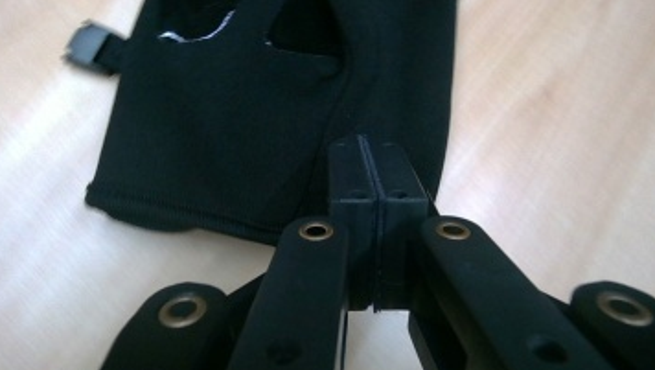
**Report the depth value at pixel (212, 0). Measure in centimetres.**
~11.4 centimeters

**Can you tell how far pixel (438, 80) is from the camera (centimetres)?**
~12.1 centimeters

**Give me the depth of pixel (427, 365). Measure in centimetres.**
~7.5 centimeters

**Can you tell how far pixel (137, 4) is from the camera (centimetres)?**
~11.7 centimeters

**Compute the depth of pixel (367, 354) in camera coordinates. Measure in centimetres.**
~10.7 centimeters

